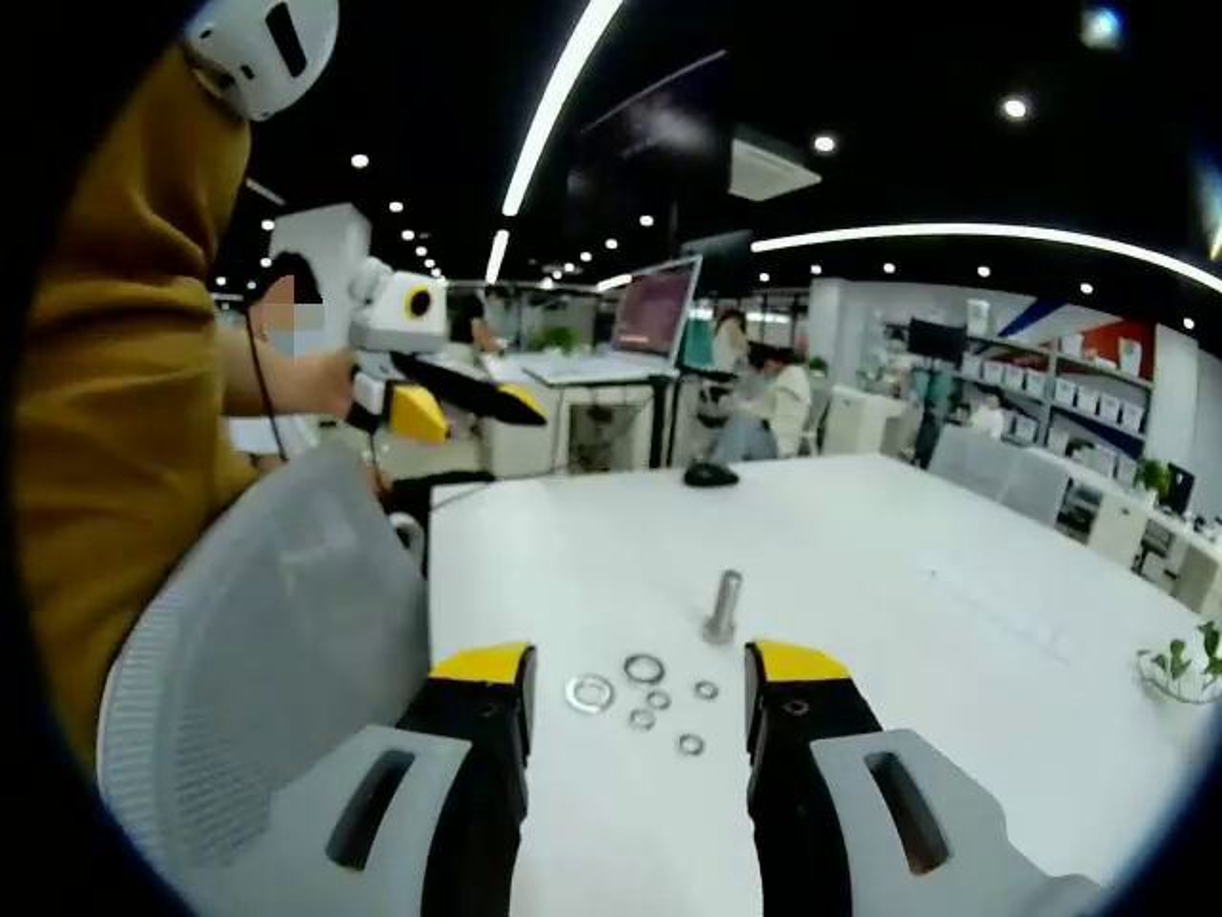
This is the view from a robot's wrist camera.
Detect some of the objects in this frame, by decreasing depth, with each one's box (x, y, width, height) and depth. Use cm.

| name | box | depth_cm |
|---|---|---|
| computer monitor | [611, 256, 90, 109] | 89.1 |
| black computer mouse | [684, 462, 55, 27] | 68.6 |
| metal washer | [622, 653, 44, 33] | 29.2 |
| metal washer | [565, 674, 50, 40] | 26.5 |
| metal washer | [678, 734, 27, 23] | 22.3 |

